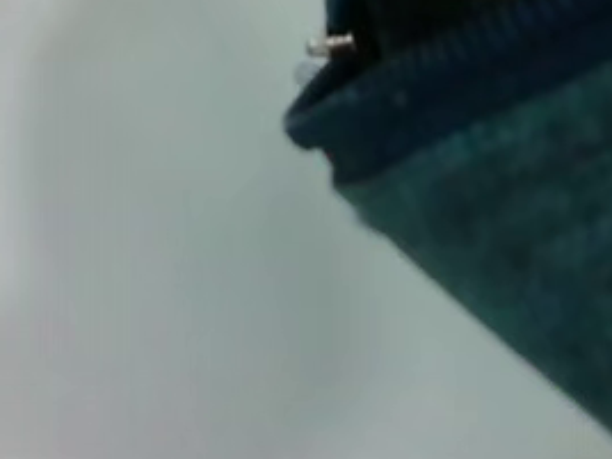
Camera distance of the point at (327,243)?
0.260 metres
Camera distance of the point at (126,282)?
0.267 metres
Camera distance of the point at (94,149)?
0.276 metres
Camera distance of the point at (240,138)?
0.269 metres
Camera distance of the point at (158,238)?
0.268 metres
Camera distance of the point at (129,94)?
0.277 metres
